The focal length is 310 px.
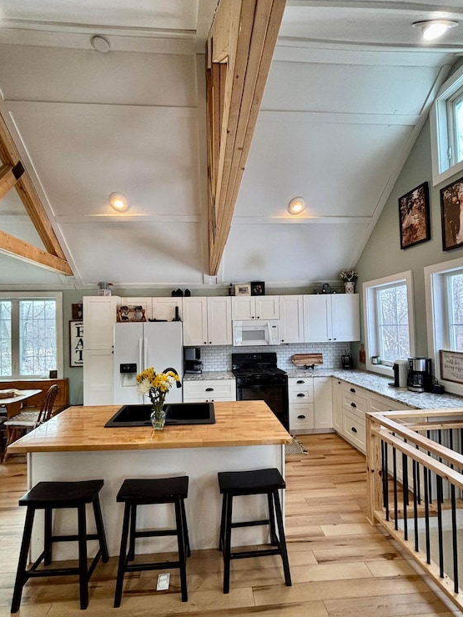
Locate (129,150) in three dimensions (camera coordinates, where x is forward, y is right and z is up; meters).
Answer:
(3.40, -1.09, 1.69)

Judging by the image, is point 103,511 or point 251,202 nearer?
point 103,511

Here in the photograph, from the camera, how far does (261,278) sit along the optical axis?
504cm

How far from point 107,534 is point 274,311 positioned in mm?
3422

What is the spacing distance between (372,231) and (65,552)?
15.4 feet

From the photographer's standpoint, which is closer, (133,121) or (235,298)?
(133,121)

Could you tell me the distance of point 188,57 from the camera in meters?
2.77

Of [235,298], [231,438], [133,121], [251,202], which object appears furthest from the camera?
[235,298]

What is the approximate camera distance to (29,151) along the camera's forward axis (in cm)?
336

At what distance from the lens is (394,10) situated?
1.98 meters

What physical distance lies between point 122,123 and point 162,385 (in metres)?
2.68

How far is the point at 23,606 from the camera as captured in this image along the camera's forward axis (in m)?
1.67

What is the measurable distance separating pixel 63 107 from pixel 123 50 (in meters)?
0.85

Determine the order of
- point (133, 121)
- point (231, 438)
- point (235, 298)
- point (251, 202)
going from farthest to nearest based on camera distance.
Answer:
point (235, 298), point (251, 202), point (133, 121), point (231, 438)

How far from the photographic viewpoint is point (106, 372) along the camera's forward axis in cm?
433

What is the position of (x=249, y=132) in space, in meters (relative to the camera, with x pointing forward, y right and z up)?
(1.53, 0.08, 0.83)

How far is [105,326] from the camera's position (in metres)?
4.37

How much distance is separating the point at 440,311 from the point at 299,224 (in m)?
2.01

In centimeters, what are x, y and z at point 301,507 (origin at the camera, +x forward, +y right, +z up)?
(262, 59, -170)

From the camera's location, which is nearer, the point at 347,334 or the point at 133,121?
the point at 133,121

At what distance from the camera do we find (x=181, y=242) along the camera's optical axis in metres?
4.39

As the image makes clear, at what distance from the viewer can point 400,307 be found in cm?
395

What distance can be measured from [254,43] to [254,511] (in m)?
2.56
